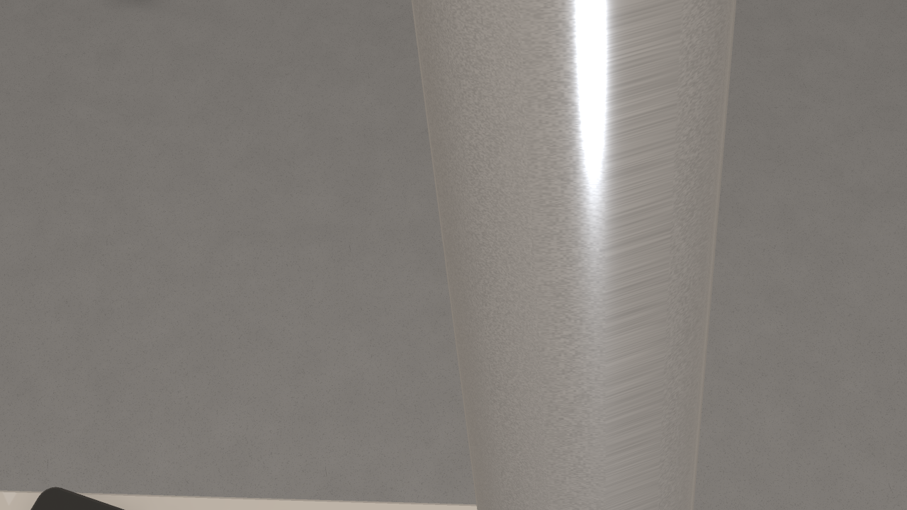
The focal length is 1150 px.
Depth to the surface at (356,246), please. [centimeters] Return JSON.
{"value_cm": 179}
Can you estimate how far the surface at (29,321) is from the surface at (356,246) in centimeters? Return JSON.
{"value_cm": 50}
How far from the camera would you say the surface at (295,214) is in centimeters? Return JSON.
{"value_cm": 183}
camera to the surface at (58,505) longer than camera to the surface at (820,279)? Return JSON.
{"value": false}
What's the camera depth reading for the surface at (735,125) in centimeters? Return JSON.
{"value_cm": 195}
So how far is the surface at (820,279) from the surface at (806,142) in centimeters? Return JSON.
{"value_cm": 28}
is the camera less than 100 cm away from the surface at (806,142)
Return JSON.
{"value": false}
So how far away from us is the surface at (29,321) in this picture in centimeters? Return JSON.
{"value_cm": 171}
